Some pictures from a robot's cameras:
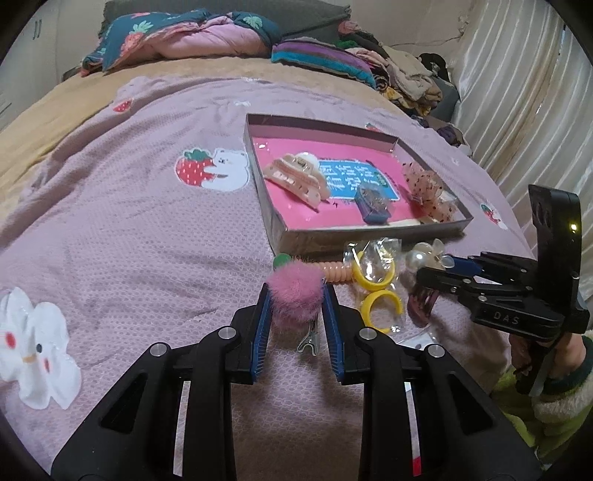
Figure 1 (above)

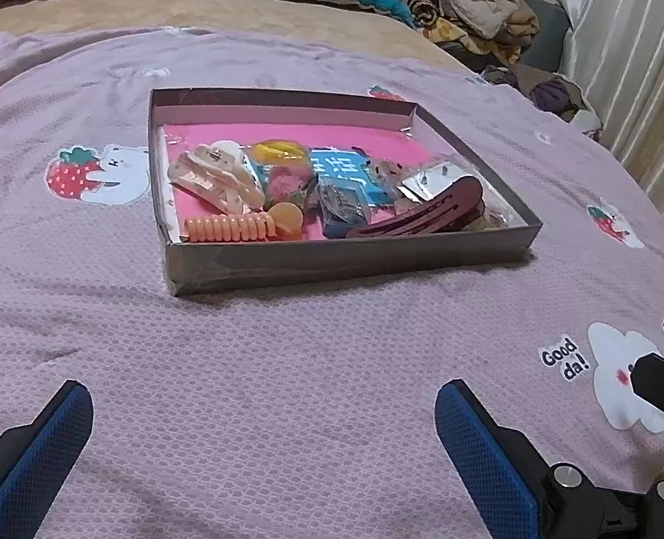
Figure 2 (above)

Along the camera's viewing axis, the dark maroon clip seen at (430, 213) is 0.295 m out.
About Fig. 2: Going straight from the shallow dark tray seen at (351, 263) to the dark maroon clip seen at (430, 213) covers 0.075 m.
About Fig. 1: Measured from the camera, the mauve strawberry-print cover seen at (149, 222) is 0.179 m away.
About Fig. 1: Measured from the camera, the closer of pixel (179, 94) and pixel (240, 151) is pixel (240, 151).
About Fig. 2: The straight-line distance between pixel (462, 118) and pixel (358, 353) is 0.460 m.
